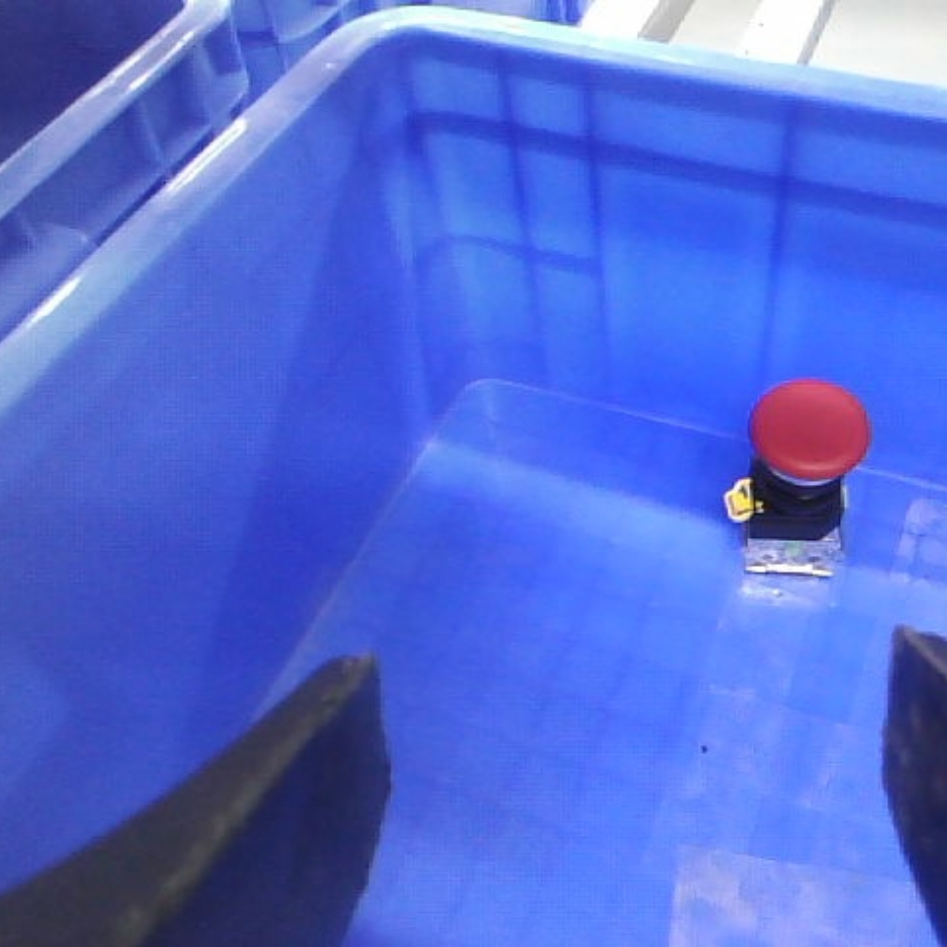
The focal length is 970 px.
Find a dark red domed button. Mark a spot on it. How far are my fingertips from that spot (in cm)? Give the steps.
Where the fingertips would meet: at (640, 717), depth ~ 11.7 cm
Dark red domed button: at (807, 425), depth ~ 31.0 cm
Ahead = object depth - fingertip depth = 31.0 - 11.7 = 19.3 cm
Right of the fingertips ~ 5.8 cm
Down from the fingertips ~ -4.0 cm
Straight-line distance = sqrt(ahead**2 + right**2 + down**2) = sqrt(19.3**2 + 5.8**2 + (-4.0)**2) = 20.5 cm
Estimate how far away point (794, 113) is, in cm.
28.2
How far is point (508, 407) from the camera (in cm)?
41.4
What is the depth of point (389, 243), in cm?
34.3
